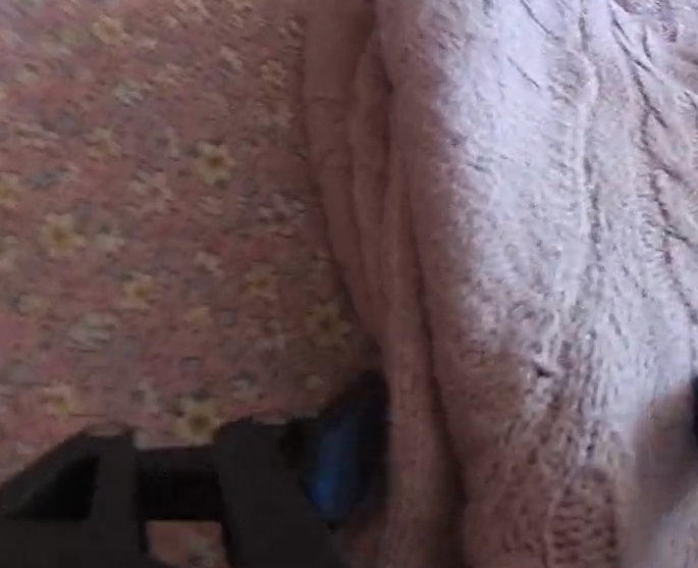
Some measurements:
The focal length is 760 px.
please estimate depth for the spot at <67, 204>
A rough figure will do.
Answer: 18 centimeters
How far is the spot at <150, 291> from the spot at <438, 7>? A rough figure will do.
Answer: 9 centimeters
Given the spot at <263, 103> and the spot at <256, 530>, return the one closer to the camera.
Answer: the spot at <256, 530>
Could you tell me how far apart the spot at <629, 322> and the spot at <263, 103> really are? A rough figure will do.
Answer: 12 centimeters
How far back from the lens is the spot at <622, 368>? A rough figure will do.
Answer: 13 centimeters
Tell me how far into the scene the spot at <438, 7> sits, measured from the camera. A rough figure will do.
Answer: 16 centimeters
